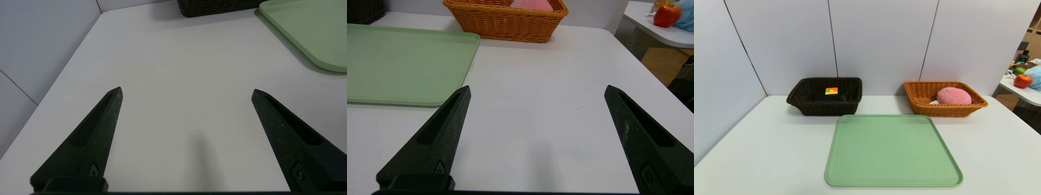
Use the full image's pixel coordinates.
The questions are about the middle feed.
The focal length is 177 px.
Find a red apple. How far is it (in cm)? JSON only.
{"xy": [667, 15], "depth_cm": 63.3}
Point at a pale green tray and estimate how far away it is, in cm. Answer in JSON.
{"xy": [400, 62], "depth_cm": 34.0}
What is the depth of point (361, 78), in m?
0.29
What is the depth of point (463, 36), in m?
0.44
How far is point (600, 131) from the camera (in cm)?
25.1
